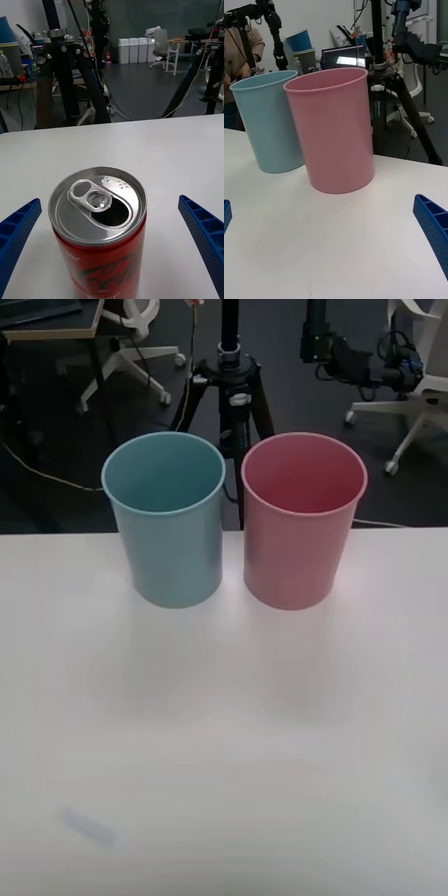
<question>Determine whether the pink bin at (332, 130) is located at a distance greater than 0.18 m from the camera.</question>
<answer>yes</answer>
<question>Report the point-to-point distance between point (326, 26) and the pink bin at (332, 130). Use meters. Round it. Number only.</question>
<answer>2.37</answer>
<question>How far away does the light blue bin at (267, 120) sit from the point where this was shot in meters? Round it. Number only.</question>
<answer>0.54</answer>
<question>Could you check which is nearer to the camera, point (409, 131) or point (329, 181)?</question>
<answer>point (329, 181)</answer>
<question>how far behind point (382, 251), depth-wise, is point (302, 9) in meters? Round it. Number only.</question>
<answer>1.81</answer>
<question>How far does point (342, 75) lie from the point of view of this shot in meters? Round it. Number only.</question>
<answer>0.53</answer>
